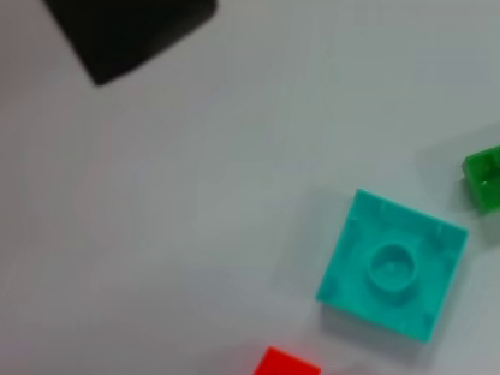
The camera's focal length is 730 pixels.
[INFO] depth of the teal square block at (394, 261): 7.7 inches
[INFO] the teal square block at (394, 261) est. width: 1.2 inches
